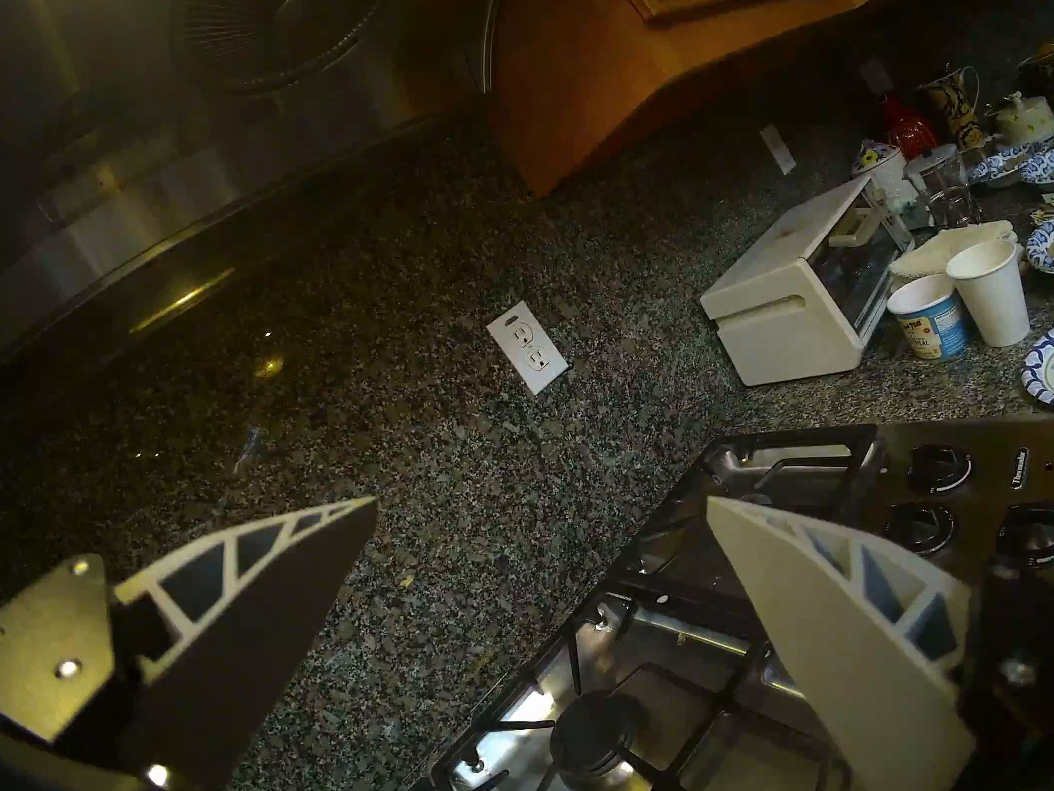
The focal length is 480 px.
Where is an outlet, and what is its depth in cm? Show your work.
Location: (526, 343)
Endpoints: (504, 313), (551, 380)
Size in the image = sqrt((551 - 504)^2 + (380 - 313)^2) = 82 px
Physical size: about 11.1 cm
Distance = focal length * physical size / size in the image = 480 * 11.1 / 82 = 65.0 cm
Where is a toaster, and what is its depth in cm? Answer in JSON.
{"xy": [795, 309], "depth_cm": 67.9}
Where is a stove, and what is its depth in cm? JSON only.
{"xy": [653, 744], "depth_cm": 36.4}
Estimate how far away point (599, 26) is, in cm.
47.4
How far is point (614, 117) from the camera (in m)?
0.526
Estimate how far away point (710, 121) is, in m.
0.914
